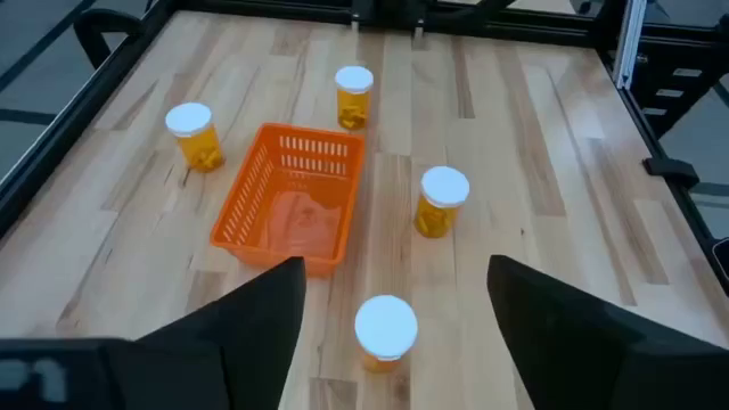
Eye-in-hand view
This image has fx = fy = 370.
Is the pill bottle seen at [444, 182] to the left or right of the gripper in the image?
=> right
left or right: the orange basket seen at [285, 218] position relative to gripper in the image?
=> left
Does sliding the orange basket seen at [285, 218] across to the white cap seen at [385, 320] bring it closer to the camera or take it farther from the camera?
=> closer
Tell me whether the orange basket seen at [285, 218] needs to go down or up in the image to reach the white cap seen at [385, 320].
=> down
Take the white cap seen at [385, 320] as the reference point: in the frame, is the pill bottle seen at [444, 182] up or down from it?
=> up
